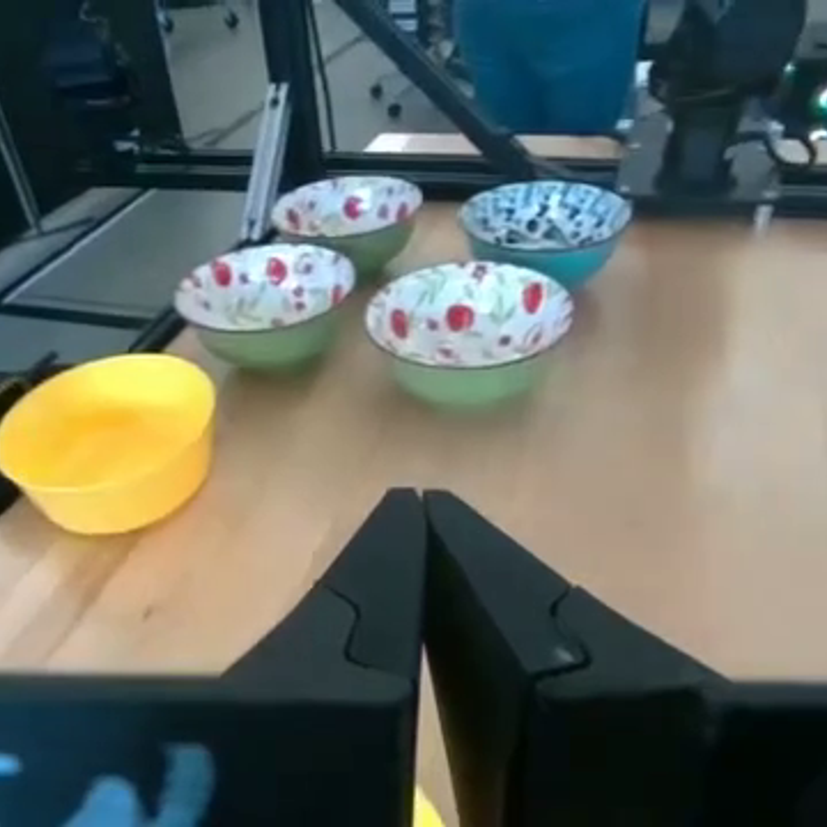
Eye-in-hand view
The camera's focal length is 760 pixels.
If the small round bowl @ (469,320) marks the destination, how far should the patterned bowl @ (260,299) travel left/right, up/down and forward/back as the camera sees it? 0.144 metres right; 0.021 metres down; 0.050 metres back
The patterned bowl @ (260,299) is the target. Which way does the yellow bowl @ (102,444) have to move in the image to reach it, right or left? right
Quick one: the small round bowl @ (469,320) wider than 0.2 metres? no
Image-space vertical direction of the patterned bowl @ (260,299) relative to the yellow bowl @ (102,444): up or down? up
